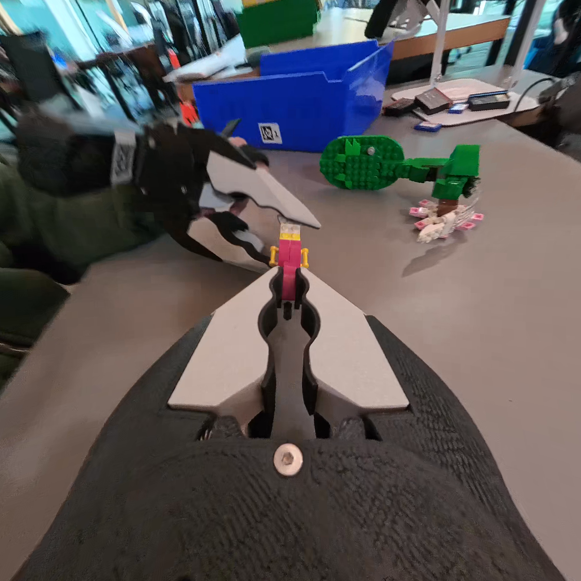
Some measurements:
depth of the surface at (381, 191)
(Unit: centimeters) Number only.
30.3
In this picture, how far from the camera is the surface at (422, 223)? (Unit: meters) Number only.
0.242
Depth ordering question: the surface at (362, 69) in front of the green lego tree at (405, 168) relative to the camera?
no
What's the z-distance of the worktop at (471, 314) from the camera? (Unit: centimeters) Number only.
18.0
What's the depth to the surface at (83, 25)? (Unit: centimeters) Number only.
452.4
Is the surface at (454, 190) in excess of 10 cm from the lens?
yes
